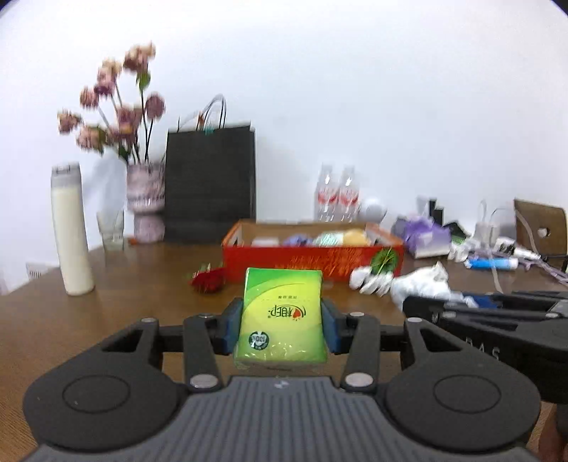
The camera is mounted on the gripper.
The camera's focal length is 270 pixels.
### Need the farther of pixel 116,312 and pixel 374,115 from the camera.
pixel 374,115

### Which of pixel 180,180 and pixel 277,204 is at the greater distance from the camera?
pixel 277,204

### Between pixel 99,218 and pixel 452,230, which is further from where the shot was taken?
pixel 452,230

